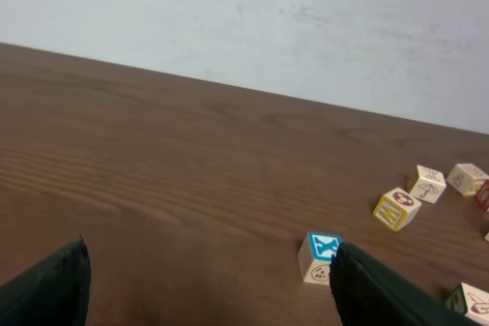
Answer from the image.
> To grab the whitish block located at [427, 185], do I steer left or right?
right
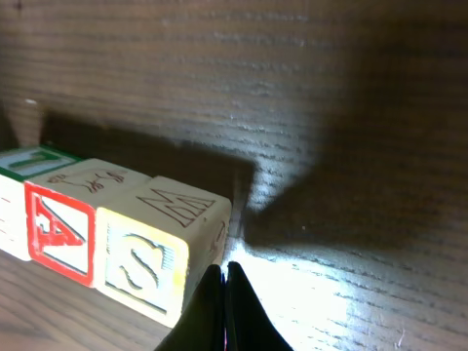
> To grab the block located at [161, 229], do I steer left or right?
left
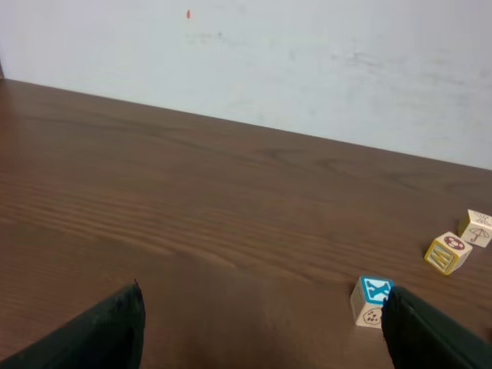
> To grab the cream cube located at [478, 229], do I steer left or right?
right
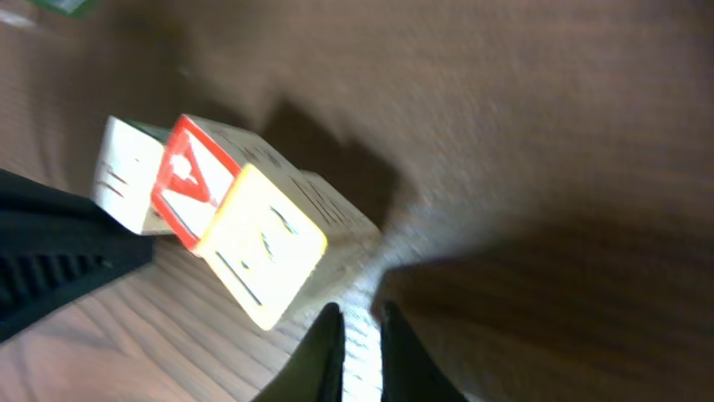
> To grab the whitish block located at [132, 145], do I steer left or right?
left
